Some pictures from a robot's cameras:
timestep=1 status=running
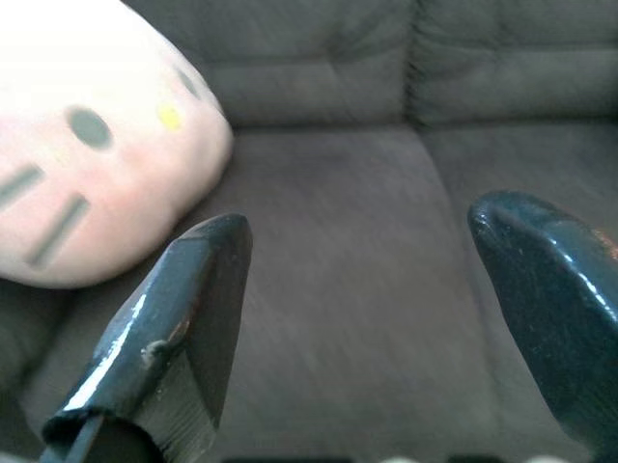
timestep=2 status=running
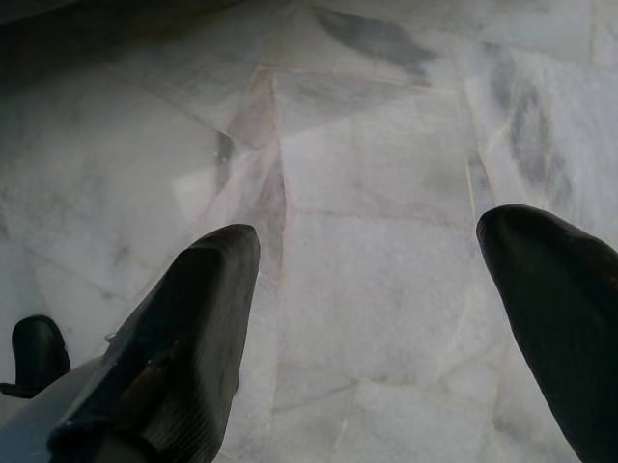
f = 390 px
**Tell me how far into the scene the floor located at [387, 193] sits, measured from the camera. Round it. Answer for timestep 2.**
67 cm

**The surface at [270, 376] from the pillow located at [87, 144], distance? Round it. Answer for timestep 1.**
29 cm

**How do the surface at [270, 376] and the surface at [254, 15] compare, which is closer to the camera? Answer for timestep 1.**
The surface at [270, 376]

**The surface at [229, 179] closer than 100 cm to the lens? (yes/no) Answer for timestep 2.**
Yes

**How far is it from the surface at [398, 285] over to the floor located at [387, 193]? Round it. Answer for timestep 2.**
16 cm

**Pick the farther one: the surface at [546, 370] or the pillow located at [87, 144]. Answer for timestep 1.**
The pillow located at [87, 144]

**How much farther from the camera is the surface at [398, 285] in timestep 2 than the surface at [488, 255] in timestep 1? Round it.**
57 cm

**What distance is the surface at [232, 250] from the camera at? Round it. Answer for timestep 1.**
8 cm

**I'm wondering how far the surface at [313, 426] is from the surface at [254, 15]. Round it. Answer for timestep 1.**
63 cm

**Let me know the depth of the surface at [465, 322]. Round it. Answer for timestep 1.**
43 cm

